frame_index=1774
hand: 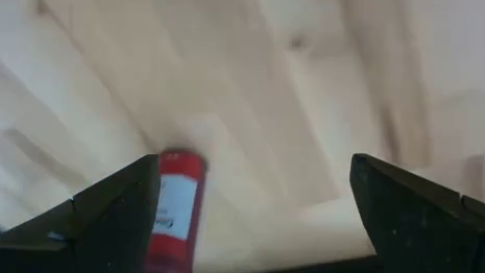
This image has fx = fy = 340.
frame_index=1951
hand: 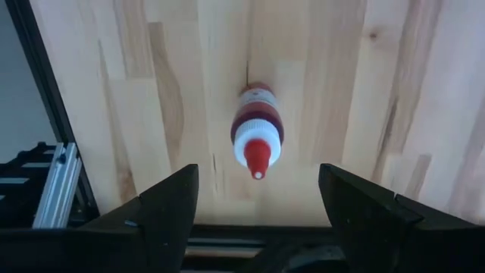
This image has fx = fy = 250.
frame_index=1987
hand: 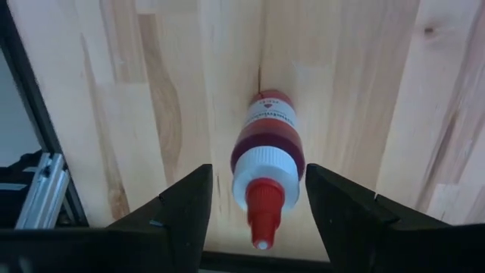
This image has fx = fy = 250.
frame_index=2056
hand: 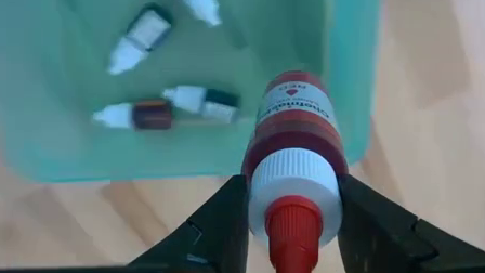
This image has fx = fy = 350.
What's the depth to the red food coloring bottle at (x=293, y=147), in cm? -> 10.4 cm
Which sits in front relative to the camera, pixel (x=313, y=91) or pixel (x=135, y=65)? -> pixel (x=313, y=91)
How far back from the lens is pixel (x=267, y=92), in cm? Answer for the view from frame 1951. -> 20.4 cm
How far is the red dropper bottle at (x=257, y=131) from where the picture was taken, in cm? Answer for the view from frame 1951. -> 14.0 cm
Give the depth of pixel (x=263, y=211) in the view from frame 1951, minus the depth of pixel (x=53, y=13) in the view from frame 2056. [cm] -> 5.9 cm
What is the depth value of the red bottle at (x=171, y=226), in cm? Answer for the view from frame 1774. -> 17.4 cm
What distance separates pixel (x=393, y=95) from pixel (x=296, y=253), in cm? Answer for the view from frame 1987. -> 16.7 cm
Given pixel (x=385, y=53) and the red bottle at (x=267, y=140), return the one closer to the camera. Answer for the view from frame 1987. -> the red bottle at (x=267, y=140)
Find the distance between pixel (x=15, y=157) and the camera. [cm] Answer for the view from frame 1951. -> 27.3 cm
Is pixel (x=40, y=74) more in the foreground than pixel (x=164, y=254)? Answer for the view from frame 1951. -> no
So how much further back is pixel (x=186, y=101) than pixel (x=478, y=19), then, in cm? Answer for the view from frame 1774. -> 3.8 cm
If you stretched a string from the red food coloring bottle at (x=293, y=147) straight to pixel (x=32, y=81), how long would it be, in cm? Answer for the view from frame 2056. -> 20.7 cm
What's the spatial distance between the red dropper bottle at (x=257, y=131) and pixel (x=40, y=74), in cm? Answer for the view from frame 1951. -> 22.5 cm
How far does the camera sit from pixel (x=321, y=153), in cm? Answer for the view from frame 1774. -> 20.7 cm
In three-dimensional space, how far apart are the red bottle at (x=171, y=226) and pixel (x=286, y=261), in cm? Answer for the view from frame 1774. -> 16.0 cm
